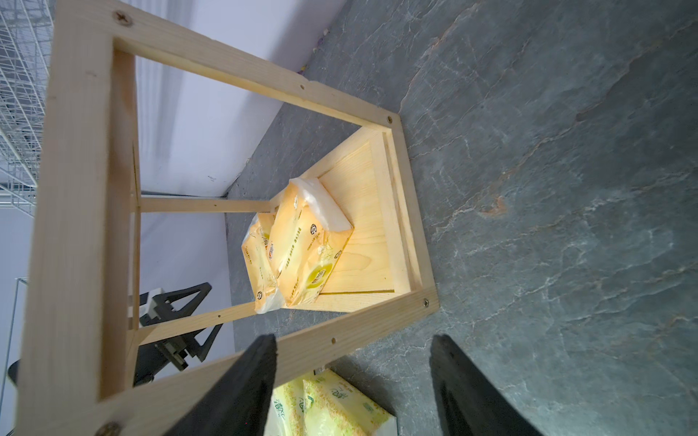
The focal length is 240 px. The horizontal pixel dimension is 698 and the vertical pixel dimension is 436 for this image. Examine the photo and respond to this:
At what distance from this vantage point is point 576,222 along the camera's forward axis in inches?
5.90

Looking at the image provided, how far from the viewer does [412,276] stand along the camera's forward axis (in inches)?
8.48

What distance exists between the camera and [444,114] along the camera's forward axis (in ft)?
0.70

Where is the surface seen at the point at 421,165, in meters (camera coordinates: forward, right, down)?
(0.233, 0.068, -0.042)

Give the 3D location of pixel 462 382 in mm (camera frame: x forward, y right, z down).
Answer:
(65, 30, 42)

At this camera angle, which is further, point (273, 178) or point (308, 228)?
point (273, 178)

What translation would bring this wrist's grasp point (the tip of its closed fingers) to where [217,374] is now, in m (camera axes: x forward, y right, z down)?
(0.014, -0.063, 0.016)

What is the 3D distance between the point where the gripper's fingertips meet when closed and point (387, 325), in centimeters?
8.5

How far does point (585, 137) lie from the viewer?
147mm

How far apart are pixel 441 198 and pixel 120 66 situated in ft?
0.73

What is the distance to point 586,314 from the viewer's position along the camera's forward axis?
146mm

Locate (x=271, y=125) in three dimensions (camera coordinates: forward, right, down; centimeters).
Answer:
(49.7, -15.9, -16.7)

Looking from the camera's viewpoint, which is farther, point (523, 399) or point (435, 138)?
point (435, 138)

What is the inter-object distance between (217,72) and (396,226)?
168 mm

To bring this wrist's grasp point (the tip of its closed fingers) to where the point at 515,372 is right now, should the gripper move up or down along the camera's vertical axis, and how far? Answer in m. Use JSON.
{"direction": "down", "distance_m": 0.055}

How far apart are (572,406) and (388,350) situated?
0.15 meters

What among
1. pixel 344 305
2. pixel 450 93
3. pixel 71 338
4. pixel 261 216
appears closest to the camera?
pixel 71 338

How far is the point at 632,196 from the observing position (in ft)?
0.43

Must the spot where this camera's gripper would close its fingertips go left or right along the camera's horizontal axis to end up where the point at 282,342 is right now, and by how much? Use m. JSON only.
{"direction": "left", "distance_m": 0.040}

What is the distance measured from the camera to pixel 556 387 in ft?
0.51

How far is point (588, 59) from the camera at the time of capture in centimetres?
14.6

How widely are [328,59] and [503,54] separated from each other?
9.43 inches

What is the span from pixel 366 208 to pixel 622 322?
190 millimetres

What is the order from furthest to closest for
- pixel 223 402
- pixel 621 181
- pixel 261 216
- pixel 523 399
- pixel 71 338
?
pixel 261 216 > pixel 523 399 > pixel 621 181 > pixel 71 338 > pixel 223 402

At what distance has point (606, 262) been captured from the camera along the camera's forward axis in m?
0.14

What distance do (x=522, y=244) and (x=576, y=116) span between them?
0.264 ft

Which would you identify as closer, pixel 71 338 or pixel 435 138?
pixel 71 338
